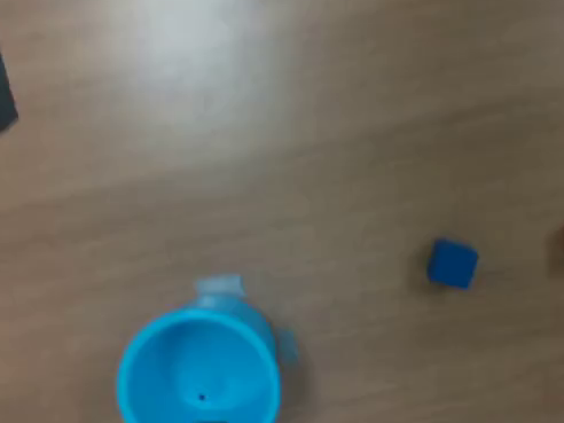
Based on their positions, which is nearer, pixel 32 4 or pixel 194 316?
pixel 194 316

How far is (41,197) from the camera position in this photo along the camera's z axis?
0.495m

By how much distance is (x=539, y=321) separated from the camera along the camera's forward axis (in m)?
0.482

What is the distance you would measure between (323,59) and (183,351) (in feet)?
0.736

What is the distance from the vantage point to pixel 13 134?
492 mm

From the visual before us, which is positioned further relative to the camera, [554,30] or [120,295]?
[120,295]

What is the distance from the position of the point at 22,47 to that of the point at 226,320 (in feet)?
0.782

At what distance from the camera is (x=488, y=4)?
1.507 ft

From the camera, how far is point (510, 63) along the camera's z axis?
463 mm

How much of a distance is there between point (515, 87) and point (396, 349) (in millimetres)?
195

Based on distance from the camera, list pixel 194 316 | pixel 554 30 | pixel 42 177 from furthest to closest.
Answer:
pixel 42 177
pixel 554 30
pixel 194 316

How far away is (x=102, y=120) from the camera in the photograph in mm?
486

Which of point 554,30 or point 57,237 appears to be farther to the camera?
point 57,237

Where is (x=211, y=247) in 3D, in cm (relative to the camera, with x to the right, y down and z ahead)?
(-5.0, 2.5, 49.2)

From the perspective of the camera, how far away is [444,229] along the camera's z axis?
0.479 metres

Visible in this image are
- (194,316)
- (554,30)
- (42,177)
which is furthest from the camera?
(42,177)

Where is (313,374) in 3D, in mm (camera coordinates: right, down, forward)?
(22, 115, 498)

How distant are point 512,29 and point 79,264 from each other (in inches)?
13.24

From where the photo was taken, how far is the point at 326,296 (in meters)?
0.490

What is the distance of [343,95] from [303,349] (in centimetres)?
17.9

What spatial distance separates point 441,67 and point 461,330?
18.0 centimetres

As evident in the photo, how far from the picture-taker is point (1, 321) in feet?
1.668

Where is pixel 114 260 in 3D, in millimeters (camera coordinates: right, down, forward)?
(-119, 35, 498)
